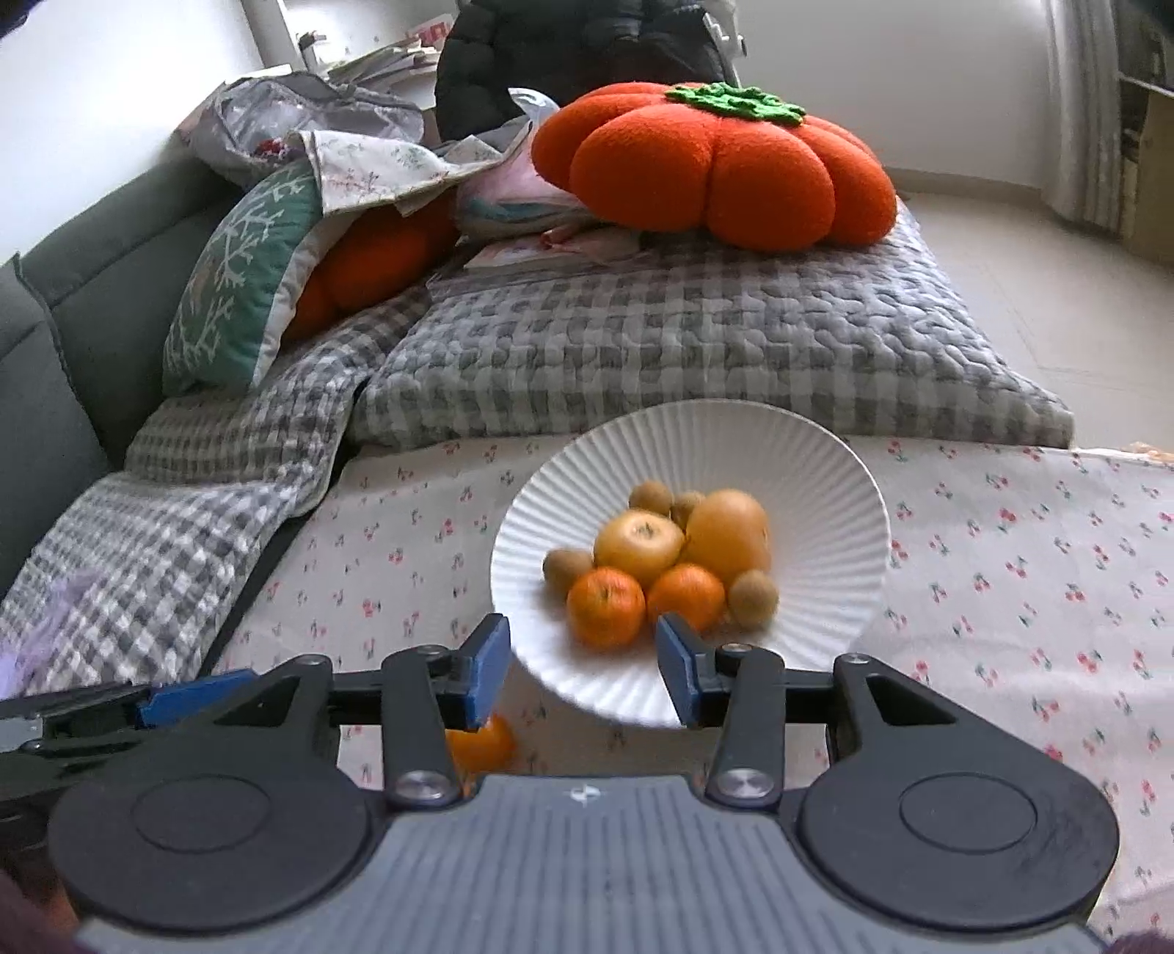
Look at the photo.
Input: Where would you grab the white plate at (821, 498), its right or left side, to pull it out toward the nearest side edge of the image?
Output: Right
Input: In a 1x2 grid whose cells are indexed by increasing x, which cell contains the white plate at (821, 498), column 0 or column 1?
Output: Column 1
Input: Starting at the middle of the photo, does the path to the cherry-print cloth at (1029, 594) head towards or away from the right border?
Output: Towards
